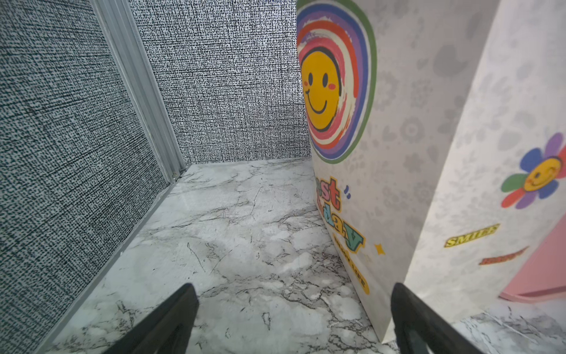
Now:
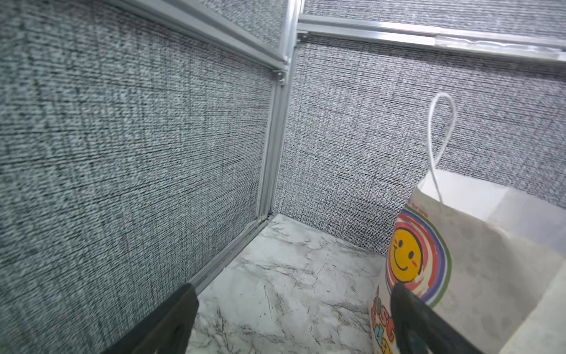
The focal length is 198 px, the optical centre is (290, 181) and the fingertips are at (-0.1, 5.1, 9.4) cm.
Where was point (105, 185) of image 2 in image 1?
out of view
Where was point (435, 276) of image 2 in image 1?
[359, 74]
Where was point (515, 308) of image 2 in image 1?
out of view
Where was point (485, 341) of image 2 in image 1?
[448, 91]
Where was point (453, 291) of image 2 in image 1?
[385, 69]
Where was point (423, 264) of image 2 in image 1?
[341, 75]
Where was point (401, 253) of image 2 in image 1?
[315, 90]
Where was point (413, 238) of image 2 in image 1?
[321, 53]
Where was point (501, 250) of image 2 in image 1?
out of view
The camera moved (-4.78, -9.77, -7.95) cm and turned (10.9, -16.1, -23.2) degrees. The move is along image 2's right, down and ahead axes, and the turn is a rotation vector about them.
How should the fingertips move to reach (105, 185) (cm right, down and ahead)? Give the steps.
In image 1: out of view, so can't triangulate
Depth by eye ≈ 23.5 cm
Right of the camera = (x − centre x) × depth / focal length = (105 − 290) × 23.5 / 198 = -22.0 cm
Down from the camera = (y − centre y) × depth / focal length = (185 − 181) × 23.5 / 198 = 0.5 cm
Offset = (right, down, depth) − fingertips = (-22.0, 0.5, 23.5) − (-0.1, 5.1, 9.4) = (-21.9, -4.6, 14.1) cm
Would the fingertips close on that exact spot? no
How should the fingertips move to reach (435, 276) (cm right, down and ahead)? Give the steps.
In image 1: (359, 74)
Lens distortion: small, but non-square pixels can throw off triangulation
Depth by eye ≈ 19.1 cm
Right of the camera ≈ 14.1 cm
Down from the camera ≈ 8.6 cm
Offset = (right, down, depth) − fingertips = (14.1, 8.6, 19.1) − (-0.1, 5.1, 9.4) = (14.2, 3.5, 9.7) cm
Would the fingertips close on that exact spot? no
